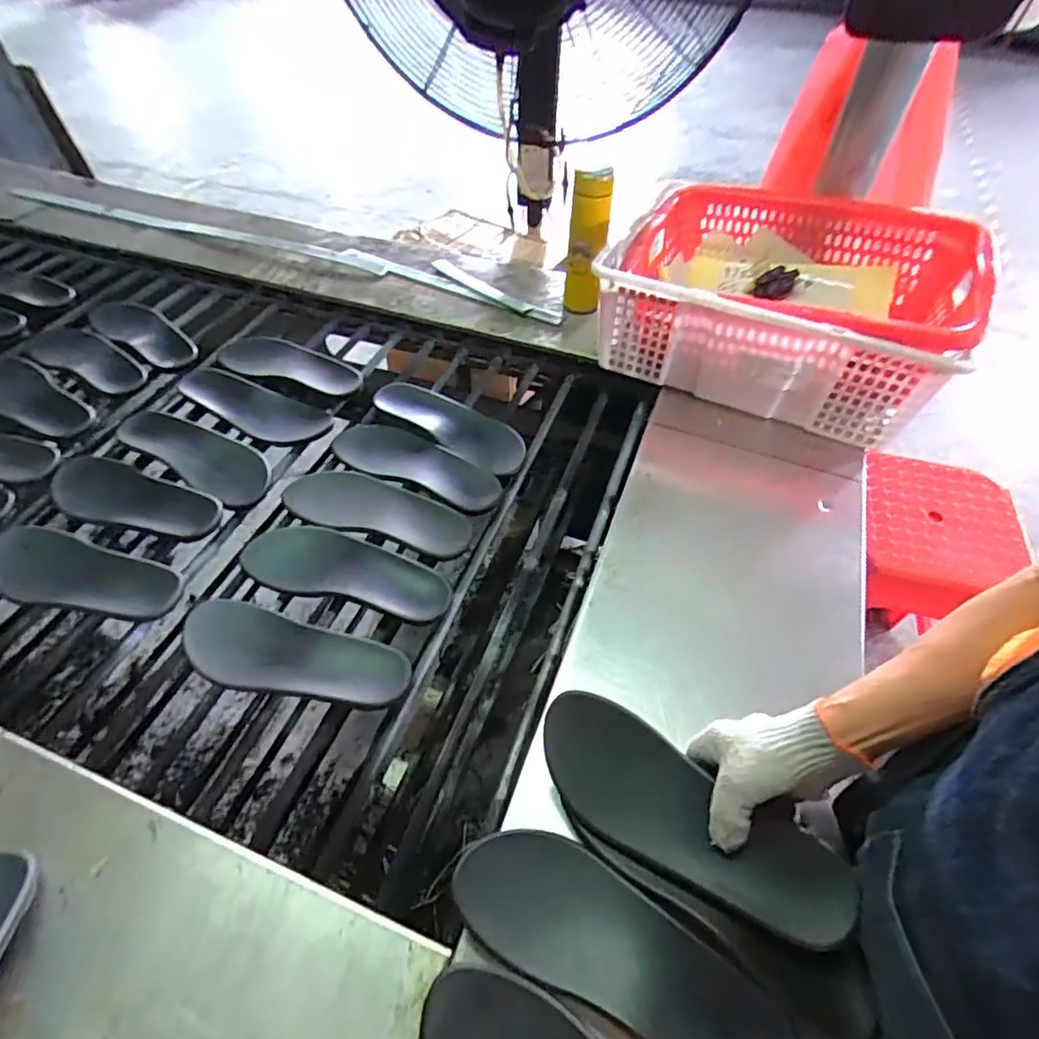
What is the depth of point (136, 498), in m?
0.747
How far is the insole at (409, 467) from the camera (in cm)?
79.5
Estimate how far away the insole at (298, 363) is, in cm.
93.4
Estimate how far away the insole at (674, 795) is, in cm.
46.9
